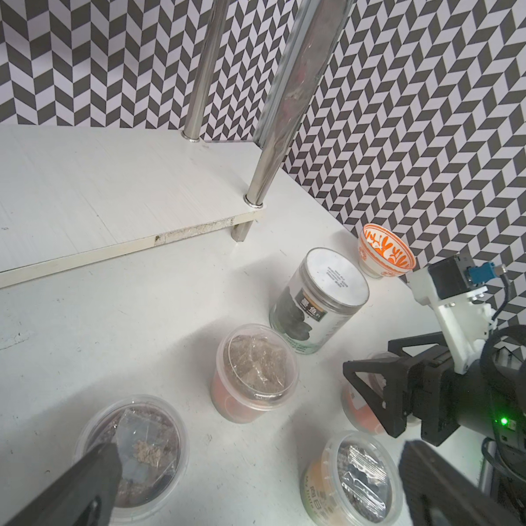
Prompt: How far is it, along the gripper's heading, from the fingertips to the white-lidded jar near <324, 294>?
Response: 8.3 in

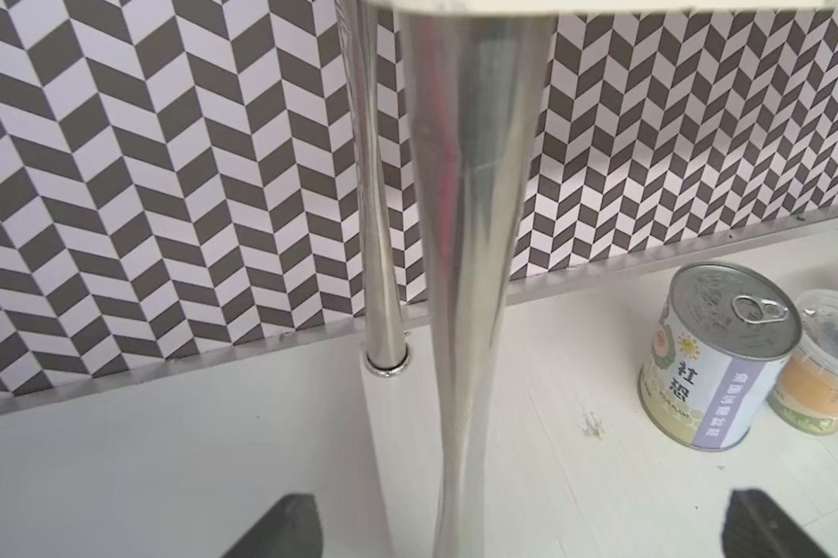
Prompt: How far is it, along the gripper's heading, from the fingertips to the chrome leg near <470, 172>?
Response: 0.7 in

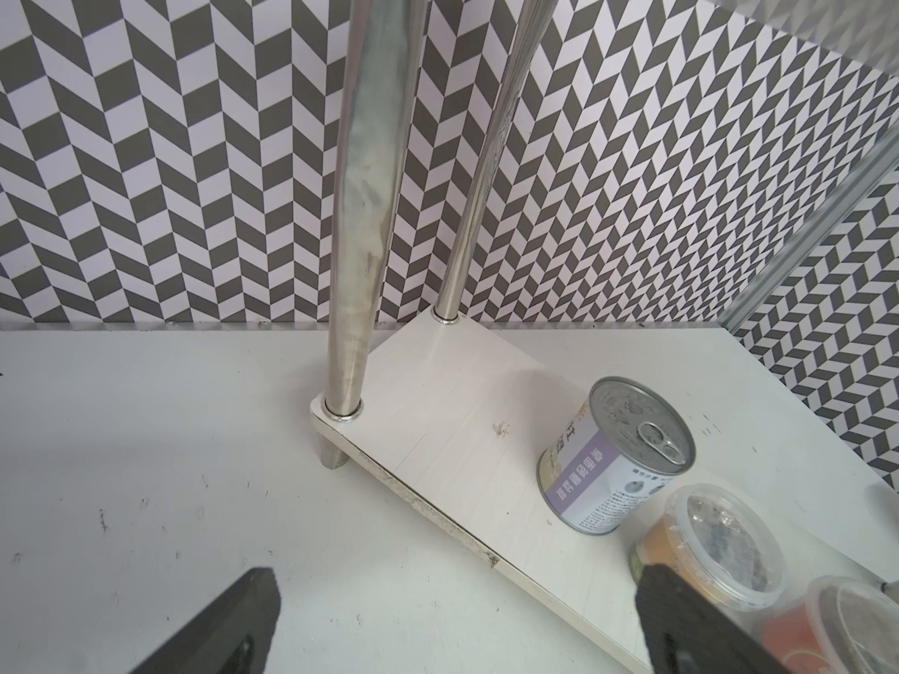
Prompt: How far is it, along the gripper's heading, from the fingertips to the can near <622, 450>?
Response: 5.0 in

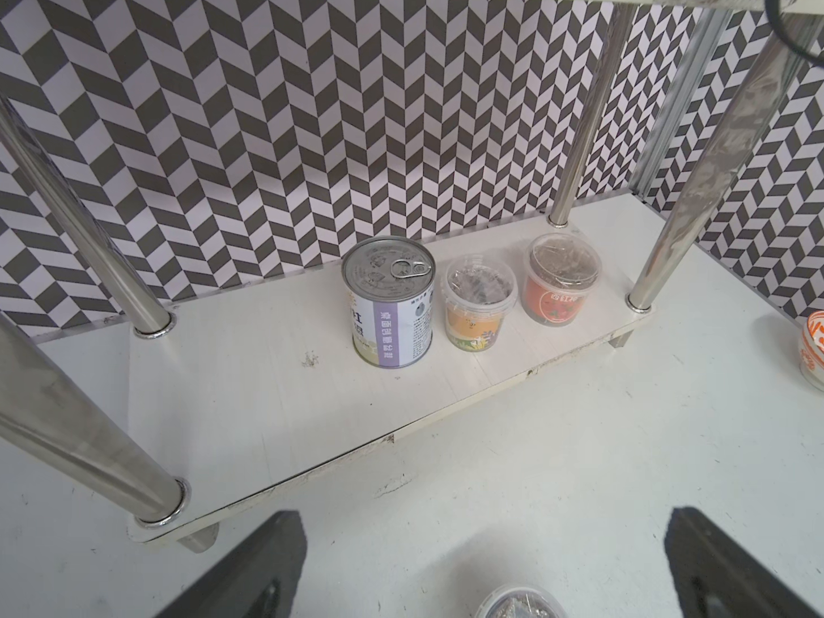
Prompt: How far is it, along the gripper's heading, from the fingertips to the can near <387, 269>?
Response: 8.8 in

